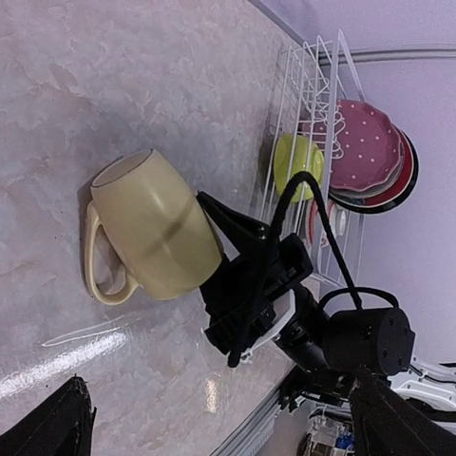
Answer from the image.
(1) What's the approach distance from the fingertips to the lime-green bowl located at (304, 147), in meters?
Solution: 0.405 m in the pointing direction.
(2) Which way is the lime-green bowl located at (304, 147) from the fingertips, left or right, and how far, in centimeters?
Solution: About 12.9 cm right.
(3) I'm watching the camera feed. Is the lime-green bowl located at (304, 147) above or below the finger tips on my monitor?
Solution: In the shot, the lime-green bowl located at (304, 147) is above the finger tips.
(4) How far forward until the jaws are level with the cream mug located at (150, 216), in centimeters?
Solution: Looks like 15.4 cm.
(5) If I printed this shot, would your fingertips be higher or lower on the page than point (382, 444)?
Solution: In the shot, the fingertips appear higher than point (382, 444).
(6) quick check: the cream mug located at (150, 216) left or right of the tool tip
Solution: Left for the cream mug located at (150, 216).
